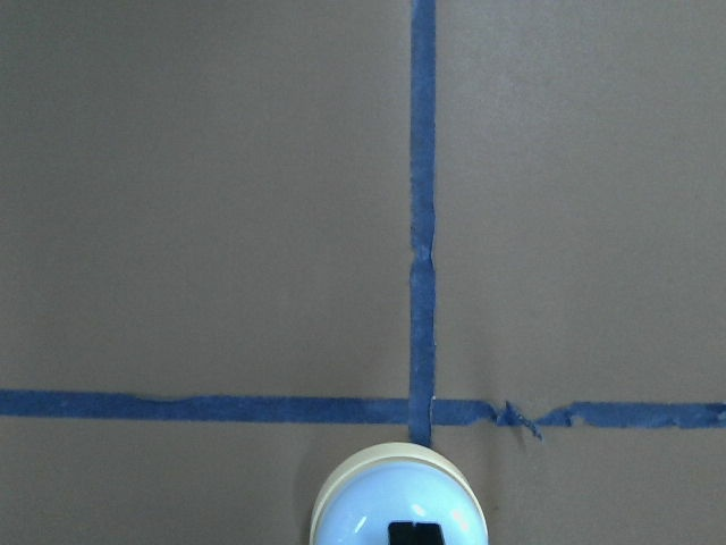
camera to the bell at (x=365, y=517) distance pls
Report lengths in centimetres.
About 16.6 cm from the camera.

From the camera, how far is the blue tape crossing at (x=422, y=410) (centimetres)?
That's 20.0 cm.

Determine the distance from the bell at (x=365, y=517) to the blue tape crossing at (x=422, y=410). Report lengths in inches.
The distance is about 1.9 in.

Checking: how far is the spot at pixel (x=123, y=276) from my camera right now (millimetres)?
Close to 199 mm.

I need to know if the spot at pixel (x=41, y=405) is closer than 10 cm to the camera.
no

